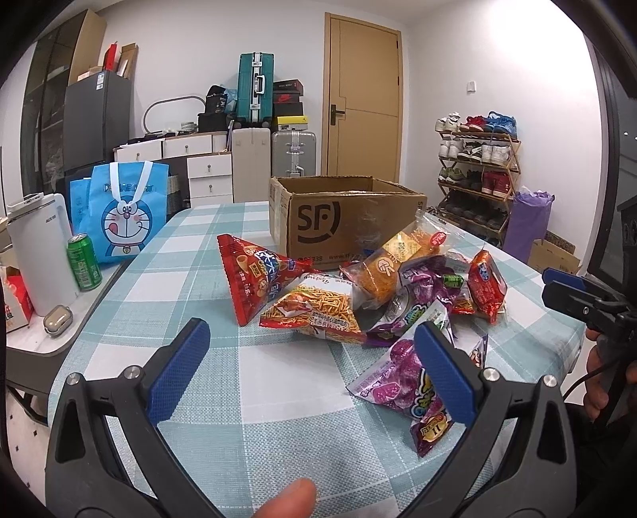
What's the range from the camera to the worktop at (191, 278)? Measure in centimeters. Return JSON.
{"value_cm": 29.4}
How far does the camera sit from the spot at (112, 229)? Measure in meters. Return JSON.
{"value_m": 0.450}
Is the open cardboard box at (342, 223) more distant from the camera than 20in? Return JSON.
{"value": false}
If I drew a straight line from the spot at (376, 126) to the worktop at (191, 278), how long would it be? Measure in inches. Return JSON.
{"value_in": 104.4}
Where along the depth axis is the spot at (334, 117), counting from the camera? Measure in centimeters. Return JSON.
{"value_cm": 223.7}
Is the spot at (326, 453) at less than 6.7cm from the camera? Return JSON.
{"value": false}
